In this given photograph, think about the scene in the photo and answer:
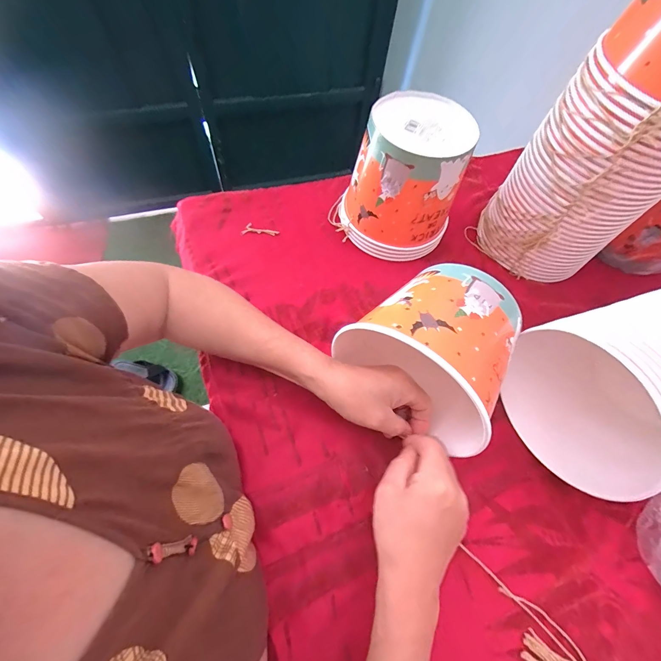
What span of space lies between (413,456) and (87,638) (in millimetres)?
243

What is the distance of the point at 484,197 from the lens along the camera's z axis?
568 millimetres

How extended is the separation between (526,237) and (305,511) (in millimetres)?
449

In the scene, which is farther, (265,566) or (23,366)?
(265,566)

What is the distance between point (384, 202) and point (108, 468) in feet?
1.284

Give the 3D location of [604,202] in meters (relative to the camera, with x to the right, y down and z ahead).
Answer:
(0.310, -0.145, 0.360)

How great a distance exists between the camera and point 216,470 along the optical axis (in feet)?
0.893

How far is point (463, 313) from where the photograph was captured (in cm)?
27.8

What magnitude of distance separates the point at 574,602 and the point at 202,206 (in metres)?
0.662

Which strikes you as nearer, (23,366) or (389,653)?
(23,366)

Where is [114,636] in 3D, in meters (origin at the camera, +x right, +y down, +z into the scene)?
(-0.110, 0.157, 0.163)

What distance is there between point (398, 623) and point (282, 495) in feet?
0.488

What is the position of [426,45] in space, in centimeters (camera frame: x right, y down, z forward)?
(32.5, -96.9, 108.1)

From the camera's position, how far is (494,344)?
0.277 metres

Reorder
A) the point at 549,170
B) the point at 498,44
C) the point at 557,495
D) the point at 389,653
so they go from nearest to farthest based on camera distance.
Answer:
the point at 389,653 → the point at 557,495 → the point at 549,170 → the point at 498,44

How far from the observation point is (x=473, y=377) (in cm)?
25.0

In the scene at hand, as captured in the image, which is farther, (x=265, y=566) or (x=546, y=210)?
(x=546, y=210)

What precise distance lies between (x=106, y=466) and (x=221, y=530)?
0.349ft

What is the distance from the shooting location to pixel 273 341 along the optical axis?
32.5 cm

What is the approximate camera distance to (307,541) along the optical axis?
12.41 inches

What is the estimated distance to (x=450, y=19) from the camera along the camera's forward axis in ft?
3.326

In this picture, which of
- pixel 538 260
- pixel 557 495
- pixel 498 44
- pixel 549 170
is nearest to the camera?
pixel 557 495

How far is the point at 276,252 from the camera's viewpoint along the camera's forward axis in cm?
47.0
